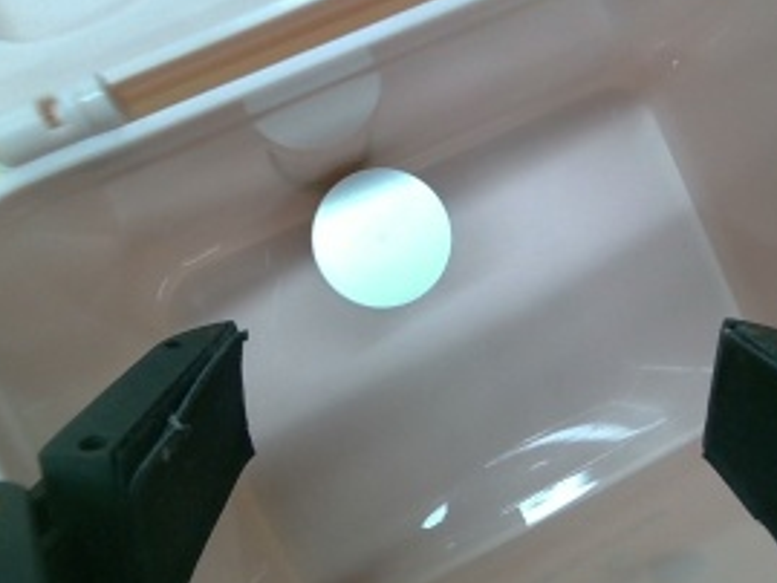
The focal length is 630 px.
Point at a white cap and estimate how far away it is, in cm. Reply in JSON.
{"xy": [382, 238], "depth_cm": 17.8}
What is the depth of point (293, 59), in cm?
10.6
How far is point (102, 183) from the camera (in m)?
0.11
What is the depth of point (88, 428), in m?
0.07
